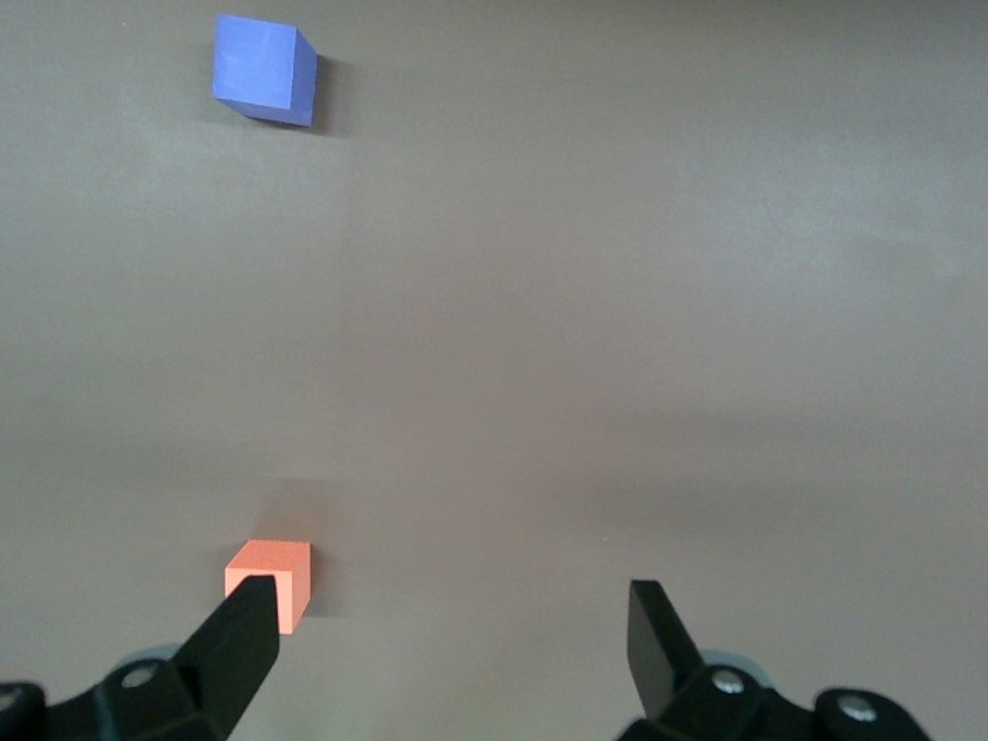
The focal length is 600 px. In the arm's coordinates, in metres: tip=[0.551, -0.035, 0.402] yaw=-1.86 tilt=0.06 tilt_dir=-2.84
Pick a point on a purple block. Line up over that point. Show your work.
Purple block: pixel (263, 67)
Where the gripper would land: (468, 366)
Offset right in the image ≈ -0.152 m
Offset up in the image ≈ 0.245 m
Image right, in the arm's axes = (cos(yaw), sin(yaw)) = (cos(-1.86), sin(-1.86)) = (-0.285, -0.958)
Image up, in the arm's axes = (-sin(yaw), cos(yaw)) = (0.958, -0.285)
Move = offset right × image right + offset up × image up = -0.152 × (-0.285, -0.958) + 0.245 × (0.958, -0.285) = (0.278, 0.076) m
New position = tip + move = (0.551, -0.035) + (0.278, 0.076) = (0.829, 0.041) m
Length of the move = √(0.278² + 0.076²) = 0.288 m
Lined up before the move (within 0.02 m)? 0.288 ≥ 0.02, so no
